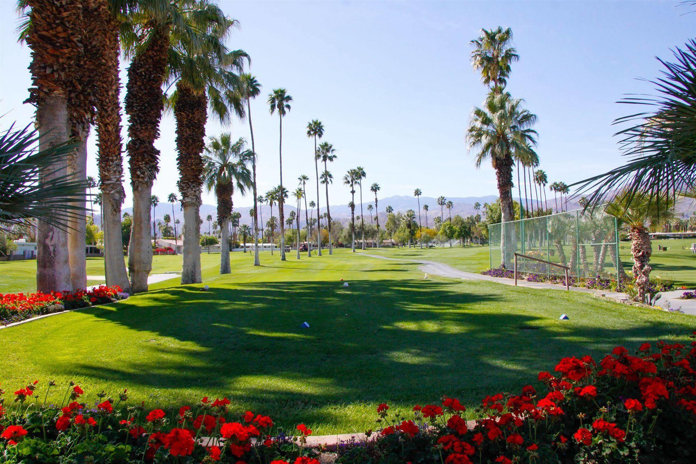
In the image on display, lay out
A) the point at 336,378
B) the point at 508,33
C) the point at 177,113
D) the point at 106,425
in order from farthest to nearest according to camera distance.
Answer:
the point at 508,33, the point at 177,113, the point at 336,378, the point at 106,425

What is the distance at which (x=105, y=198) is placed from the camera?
13.2 m

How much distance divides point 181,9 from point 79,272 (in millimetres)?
10067

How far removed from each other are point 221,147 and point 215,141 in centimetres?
69

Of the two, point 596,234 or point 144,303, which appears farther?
point 596,234

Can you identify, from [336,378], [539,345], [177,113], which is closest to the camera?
[336,378]

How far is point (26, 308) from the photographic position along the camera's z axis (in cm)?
958

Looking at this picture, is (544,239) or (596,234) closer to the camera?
(596,234)

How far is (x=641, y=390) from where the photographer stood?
3332mm

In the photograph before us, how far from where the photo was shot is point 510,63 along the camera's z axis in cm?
2711

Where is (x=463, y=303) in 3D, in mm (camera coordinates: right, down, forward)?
(3020, 1878, 11180)

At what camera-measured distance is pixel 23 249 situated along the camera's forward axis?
66125mm

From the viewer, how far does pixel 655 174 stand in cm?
334

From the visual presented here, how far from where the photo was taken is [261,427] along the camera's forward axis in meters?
3.68

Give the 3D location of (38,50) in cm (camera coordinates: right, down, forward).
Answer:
(-735, -431, 1016)

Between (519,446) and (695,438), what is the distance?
4.21 ft

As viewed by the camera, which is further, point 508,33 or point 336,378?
point 508,33

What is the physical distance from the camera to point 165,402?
14.9ft

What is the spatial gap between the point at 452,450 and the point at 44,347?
705 cm

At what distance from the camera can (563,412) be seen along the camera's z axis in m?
3.17

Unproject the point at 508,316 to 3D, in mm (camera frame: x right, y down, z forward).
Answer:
(3452, 1816, 9203)

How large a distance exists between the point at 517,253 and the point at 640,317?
39.8 feet

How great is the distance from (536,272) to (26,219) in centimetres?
1891
